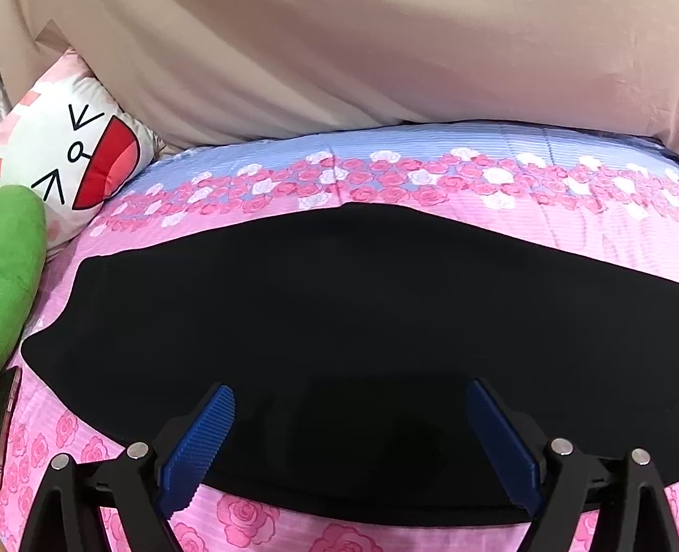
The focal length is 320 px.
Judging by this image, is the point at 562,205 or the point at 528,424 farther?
the point at 562,205

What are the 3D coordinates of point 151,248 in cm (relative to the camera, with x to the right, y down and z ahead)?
(-19.0, -3.0, 27.8)

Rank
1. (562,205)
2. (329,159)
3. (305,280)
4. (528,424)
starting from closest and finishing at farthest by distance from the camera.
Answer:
(528,424)
(305,280)
(562,205)
(329,159)

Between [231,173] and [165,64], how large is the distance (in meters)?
0.23

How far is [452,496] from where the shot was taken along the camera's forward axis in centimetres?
11.5

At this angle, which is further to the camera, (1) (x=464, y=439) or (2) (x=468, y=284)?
(2) (x=468, y=284)

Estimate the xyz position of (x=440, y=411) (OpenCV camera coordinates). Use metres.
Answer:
(0.051, 0.069, 0.144)

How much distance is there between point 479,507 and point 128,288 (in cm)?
30.6

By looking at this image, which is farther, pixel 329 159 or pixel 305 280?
pixel 329 159

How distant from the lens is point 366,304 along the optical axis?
0.643ft

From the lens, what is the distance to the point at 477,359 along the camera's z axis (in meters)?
0.16

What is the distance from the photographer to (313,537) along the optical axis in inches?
4.53

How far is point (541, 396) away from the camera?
13.6 cm

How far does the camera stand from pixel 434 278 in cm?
20.1

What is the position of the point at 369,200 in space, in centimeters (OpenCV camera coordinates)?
(2.9, -7.5, 31.0)

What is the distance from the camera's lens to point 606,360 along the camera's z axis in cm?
13.6

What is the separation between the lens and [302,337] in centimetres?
18.8

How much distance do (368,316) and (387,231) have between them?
71 millimetres

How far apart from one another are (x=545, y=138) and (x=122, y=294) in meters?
0.55

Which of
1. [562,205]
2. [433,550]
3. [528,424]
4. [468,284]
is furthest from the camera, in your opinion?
[562,205]

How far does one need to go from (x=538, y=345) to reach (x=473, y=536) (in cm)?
11.3

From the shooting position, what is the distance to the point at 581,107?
11.52 inches

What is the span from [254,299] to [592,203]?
1.156 feet
